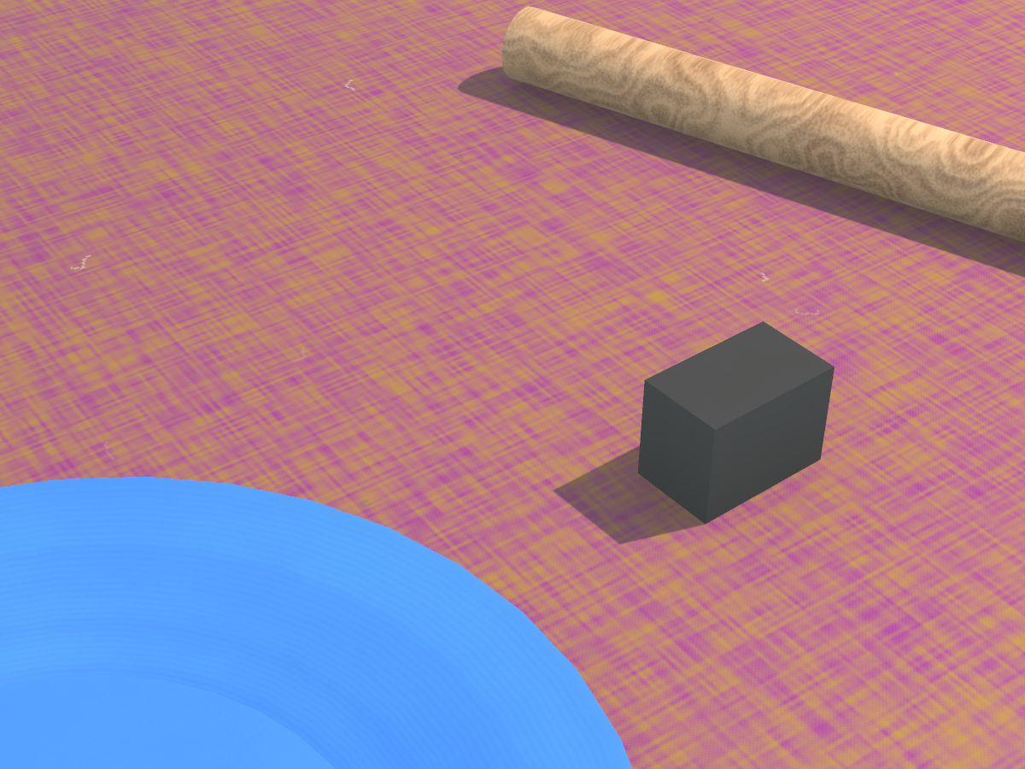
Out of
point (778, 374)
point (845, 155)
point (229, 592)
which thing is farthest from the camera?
point (845, 155)

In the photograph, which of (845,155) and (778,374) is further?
(845,155)

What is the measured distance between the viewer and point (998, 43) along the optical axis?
62.7 cm

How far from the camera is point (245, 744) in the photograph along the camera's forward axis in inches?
14.06

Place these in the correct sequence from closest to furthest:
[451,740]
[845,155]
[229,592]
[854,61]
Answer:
[451,740] < [229,592] < [845,155] < [854,61]

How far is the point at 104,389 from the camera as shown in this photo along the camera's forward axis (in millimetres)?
458

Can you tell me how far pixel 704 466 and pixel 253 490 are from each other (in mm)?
104

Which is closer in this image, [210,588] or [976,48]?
[210,588]

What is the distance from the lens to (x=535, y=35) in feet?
1.89

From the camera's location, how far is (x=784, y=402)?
0.41 metres

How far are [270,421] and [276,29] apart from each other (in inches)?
8.95

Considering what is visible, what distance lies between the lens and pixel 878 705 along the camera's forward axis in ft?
1.23

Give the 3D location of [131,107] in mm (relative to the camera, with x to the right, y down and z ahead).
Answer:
(-126, -92, 581)

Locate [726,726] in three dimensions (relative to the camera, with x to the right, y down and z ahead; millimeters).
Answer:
(45, 72, 368)

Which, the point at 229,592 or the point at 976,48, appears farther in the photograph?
the point at 976,48

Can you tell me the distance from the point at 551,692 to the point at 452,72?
0.999ft

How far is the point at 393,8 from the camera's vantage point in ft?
2.11

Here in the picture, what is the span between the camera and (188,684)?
370 millimetres

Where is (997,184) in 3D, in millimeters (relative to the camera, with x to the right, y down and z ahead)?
(140, -58, 508)

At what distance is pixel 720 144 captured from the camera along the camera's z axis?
558mm

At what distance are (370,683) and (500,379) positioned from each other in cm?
12.1

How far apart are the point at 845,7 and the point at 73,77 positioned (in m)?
0.28

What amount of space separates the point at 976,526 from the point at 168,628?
19.0 cm
